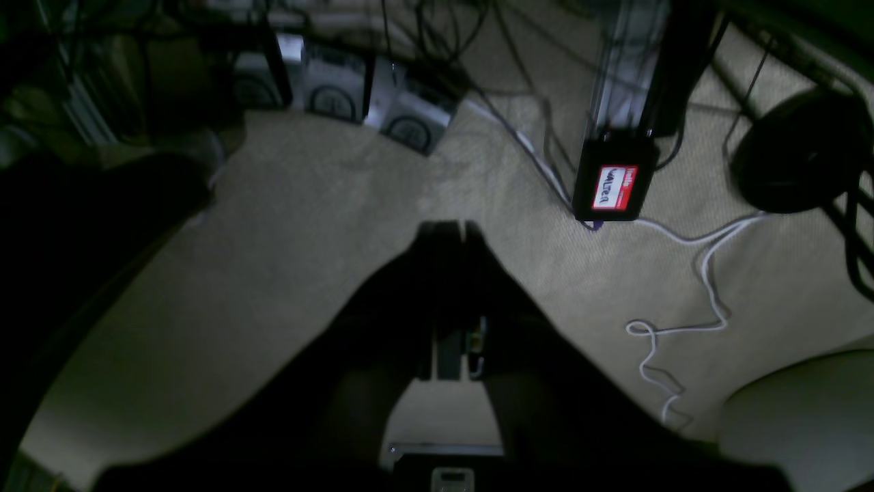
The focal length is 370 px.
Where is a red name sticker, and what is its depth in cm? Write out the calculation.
Location: (617, 175)
Endpoints: (610, 209), (620, 166)
Size in pixels = √((620 - 610)² + (209 - 166)²) = 44 px
Physical size ≈ 7.0 cm
Distance = focal length × physical size / size in pixels = 370 × 7.0 / 44 = 58.9 cm
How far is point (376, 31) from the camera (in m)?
0.524
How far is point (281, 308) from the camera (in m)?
1.003
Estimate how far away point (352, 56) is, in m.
0.527
